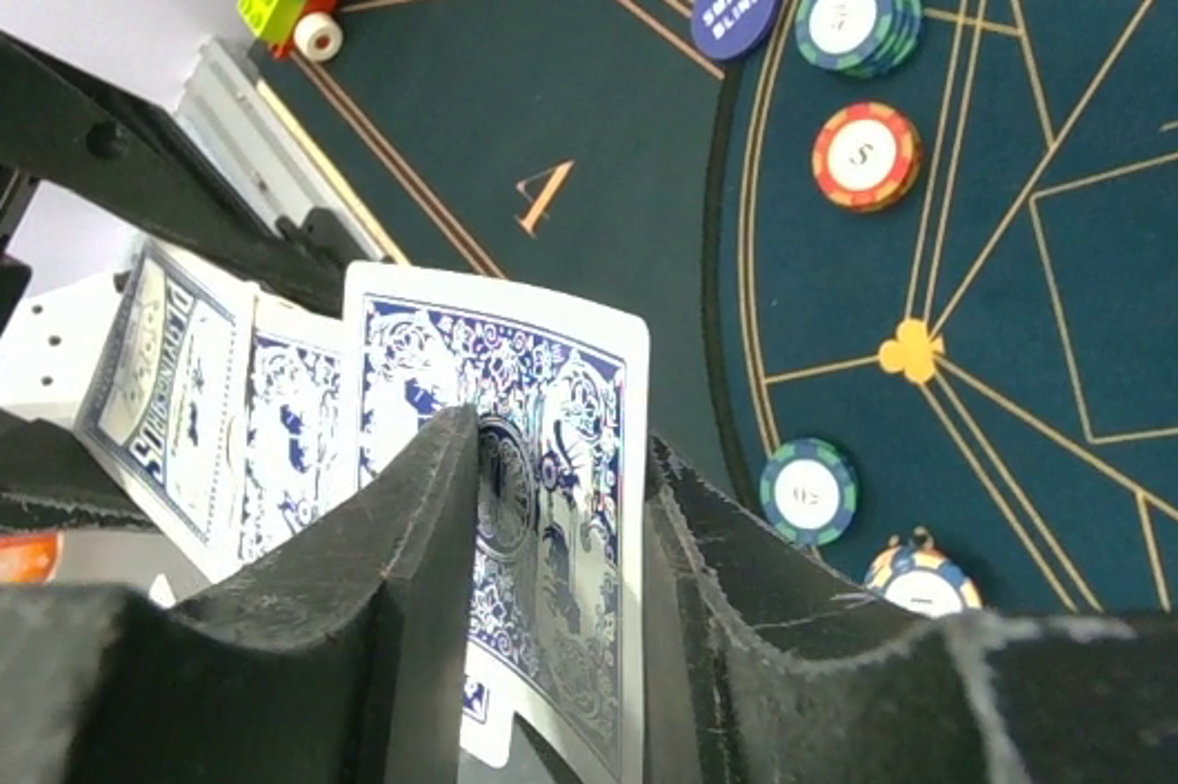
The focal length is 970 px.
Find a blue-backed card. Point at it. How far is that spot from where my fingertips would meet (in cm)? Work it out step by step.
Where the fingertips would meet: pixel (540, 482), depth ≈ 14.8 cm
Blue-backed card: pixel (165, 398), depth ≈ 22.5 cm
Forward = object depth − fingertip depth = 22.5 − 14.8 = 7.7 cm
Right of the fingertips ≈ -8.9 cm
Down from the fingertips ≈ -0.6 cm
Straight-line distance = √(forward² + right² + down²) = √(7.7² + (-8.9)² + (-0.6)²) = 11.8 cm
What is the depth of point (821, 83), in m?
0.397
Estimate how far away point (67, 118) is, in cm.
19.1
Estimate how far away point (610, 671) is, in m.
0.121
